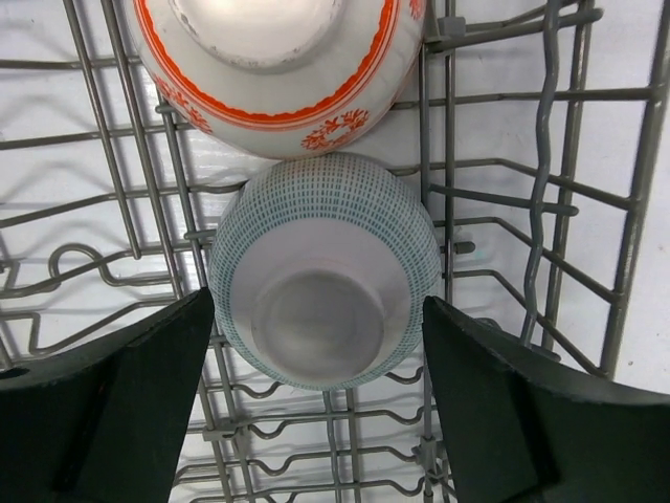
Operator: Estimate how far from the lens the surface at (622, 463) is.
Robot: That's 5.2 centimeters.
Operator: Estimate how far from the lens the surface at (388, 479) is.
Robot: That's 27.3 centimeters.
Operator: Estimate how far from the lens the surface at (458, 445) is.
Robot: That's 10.7 centimeters.
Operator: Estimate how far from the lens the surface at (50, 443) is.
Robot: That's 6.6 centimeters.
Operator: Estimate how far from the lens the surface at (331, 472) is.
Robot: That's 26.7 centimeters.
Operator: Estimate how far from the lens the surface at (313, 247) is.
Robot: That's 14.8 centimeters.
